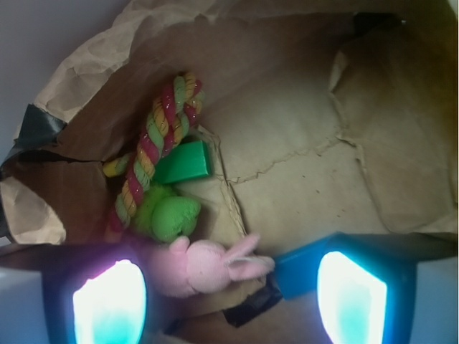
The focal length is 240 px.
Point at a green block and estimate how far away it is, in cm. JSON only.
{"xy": [186, 163], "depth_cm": 19.7}
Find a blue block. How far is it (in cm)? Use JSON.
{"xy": [298, 269], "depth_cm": 18.1}
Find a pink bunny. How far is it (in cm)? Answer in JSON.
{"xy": [205, 263], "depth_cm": 16.2}
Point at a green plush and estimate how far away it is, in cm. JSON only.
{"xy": [169, 215], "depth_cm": 17.6}
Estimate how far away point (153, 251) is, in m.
0.18
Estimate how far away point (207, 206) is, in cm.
20.8
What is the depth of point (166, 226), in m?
0.17
